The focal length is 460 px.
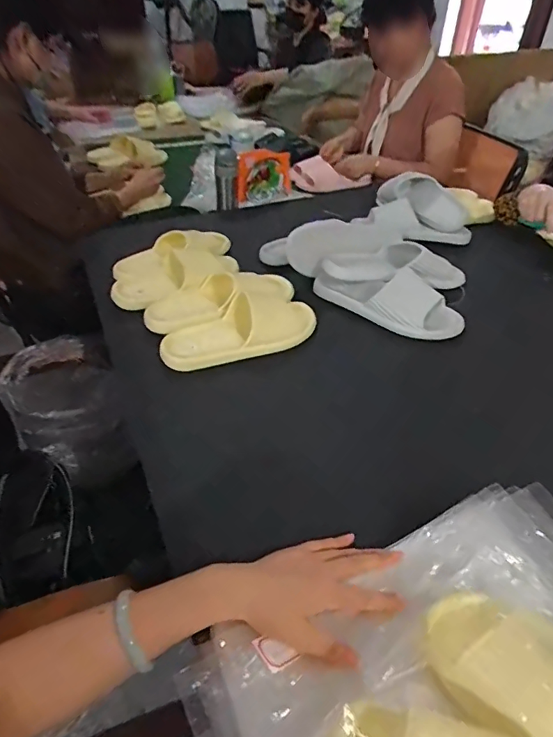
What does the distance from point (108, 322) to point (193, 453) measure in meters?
0.376

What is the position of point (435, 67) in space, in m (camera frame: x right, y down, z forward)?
(0.563, -1.066, 1.645)

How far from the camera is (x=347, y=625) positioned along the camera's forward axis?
41.7 cm

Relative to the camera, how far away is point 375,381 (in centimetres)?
83.9

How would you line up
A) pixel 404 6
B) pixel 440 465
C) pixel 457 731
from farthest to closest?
1. pixel 404 6
2. pixel 440 465
3. pixel 457 731

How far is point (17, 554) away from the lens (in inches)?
27.82

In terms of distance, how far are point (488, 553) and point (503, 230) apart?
3.179ft

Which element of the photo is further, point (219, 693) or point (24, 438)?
point (24, 438)

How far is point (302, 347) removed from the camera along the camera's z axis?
78.2 centimetres

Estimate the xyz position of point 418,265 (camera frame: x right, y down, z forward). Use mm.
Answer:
(272, -197, 892)

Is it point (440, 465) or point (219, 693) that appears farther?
point (440, 465)

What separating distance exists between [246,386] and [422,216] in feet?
2.074

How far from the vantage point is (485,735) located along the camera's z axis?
0.319 metres

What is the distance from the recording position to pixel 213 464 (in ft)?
2.588

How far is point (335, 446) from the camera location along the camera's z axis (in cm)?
82.7

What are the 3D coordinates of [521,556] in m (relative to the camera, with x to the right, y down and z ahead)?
(0.235, 0.180, 0.445)

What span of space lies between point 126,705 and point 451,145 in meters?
1.805

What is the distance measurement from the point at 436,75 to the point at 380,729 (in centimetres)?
189.9

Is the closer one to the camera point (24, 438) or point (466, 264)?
point (24, 438)

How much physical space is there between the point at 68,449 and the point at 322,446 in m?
0.540

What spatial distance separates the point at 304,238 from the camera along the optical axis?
926 millimetres

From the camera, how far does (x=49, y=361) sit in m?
0.981

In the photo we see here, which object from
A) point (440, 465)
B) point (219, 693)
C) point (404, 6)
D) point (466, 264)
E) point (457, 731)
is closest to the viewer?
point (457, 731)
